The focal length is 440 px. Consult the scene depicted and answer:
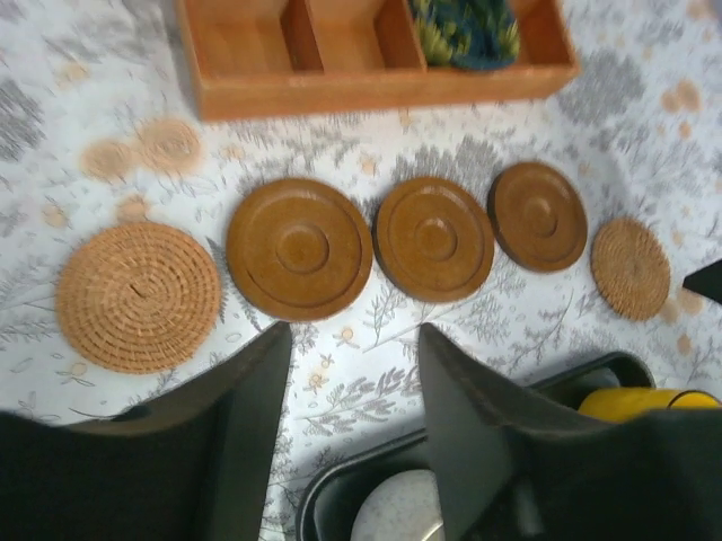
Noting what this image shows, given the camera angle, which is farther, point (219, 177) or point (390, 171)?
point (390, 171)

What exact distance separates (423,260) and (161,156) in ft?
0.691

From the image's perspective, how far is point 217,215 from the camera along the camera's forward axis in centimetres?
31.6

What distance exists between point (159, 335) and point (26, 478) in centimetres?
26.7

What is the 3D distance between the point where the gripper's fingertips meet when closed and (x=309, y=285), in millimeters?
176

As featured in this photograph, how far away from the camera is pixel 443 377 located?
0.325 ft

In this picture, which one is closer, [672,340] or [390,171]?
[390,171]

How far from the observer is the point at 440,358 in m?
0.108

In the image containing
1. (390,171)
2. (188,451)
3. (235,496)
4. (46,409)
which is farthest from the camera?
(390,171)

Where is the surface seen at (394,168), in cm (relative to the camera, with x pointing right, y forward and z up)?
(2.6, 37.5, 9.2)

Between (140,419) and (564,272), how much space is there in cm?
41.9

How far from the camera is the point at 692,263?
488 mm

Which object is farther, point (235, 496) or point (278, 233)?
point (278, 233)

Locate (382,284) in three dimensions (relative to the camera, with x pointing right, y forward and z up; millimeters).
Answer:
(15, 350, -6)

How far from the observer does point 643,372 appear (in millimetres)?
399

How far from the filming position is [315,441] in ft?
1.015

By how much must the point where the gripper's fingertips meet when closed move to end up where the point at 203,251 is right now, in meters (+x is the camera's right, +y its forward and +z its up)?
(-0.106, 0.151, 0.035)

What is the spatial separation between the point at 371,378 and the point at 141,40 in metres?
0.303

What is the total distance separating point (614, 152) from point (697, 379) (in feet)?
0.843

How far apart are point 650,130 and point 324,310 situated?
454 mm

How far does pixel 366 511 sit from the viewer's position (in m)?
0.280

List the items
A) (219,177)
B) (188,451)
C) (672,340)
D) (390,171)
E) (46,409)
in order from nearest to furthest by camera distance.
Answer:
(188,451), (46,409), (219,177), (390,171), (672,340)

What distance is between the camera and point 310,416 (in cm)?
31.1

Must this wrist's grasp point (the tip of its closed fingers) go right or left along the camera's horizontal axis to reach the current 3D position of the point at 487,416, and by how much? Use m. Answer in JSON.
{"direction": "right", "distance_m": 0.024}

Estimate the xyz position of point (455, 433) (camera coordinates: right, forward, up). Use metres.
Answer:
(0.018, 0.087, -0.031)

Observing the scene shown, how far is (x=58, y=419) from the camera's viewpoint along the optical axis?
0.259m

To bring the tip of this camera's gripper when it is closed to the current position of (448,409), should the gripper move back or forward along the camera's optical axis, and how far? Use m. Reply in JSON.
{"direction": "back", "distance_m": 0.056}
